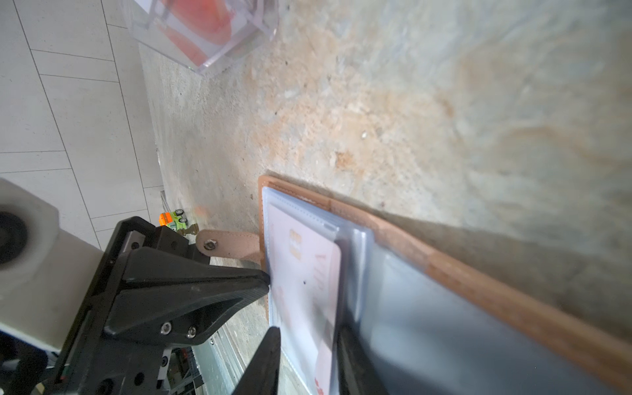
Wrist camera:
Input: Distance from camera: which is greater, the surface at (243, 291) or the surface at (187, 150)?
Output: That's the surface at (187, 150).
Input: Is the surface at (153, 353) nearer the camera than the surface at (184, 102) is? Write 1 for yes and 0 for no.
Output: 1
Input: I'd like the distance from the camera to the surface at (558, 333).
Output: I'd say 1.8 inches.
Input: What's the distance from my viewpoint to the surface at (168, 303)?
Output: About 5.2 inches.
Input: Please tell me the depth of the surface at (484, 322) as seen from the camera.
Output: The surface at (484, 322) sits about 2.2 inches away.
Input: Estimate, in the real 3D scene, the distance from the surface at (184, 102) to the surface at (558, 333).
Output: The distance is about 12.4 inches.
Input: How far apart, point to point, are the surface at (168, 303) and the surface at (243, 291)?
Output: 1.7 inches or so.
